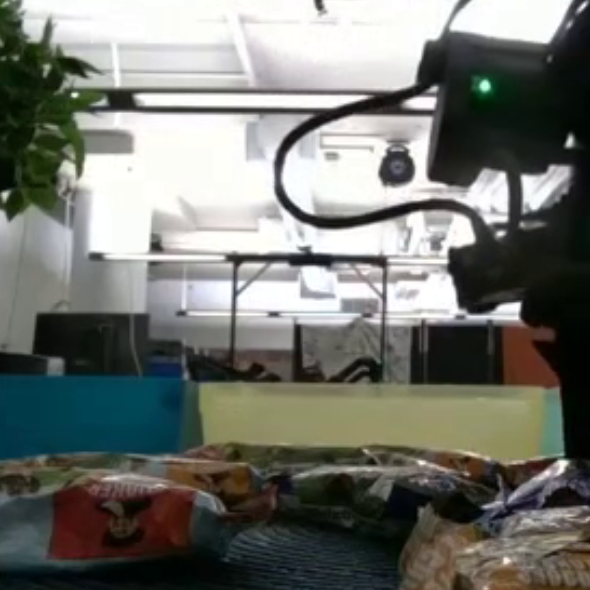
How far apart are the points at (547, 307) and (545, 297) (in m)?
0.005
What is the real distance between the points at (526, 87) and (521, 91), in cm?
0.3
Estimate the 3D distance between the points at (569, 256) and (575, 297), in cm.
8.0
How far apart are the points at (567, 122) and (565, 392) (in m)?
0.13
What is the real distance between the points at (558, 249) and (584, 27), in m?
0.10
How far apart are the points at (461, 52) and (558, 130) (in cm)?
6.2
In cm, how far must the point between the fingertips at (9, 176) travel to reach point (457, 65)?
25.7
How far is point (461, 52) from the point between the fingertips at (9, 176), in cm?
26.0
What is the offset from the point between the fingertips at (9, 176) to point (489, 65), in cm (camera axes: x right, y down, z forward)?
26.2, -3.8, -6.0
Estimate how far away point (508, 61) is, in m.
0.35
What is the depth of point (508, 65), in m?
0.34
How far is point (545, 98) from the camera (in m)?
0.34
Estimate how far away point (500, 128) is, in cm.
34.4
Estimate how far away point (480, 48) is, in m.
0.36
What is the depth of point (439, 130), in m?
0.35
